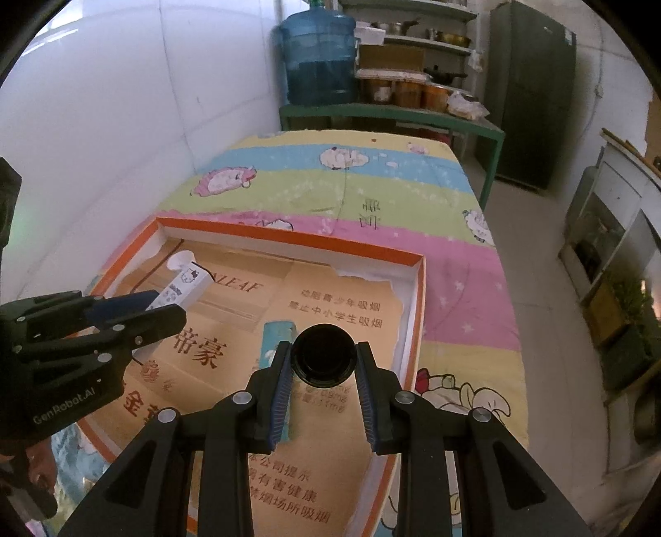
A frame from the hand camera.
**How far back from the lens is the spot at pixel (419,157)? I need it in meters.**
0.407 meters

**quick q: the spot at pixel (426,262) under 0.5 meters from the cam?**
yes

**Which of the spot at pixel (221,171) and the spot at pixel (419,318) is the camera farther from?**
the spot at pixel (221,171)

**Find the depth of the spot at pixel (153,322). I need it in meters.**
0.113 meters

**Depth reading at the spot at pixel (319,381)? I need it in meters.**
0.113 meters

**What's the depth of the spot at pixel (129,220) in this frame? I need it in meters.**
0.310 meters

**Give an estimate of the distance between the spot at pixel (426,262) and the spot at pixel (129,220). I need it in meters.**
0.426 meters

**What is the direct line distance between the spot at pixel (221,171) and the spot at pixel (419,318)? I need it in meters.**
0.421 meters

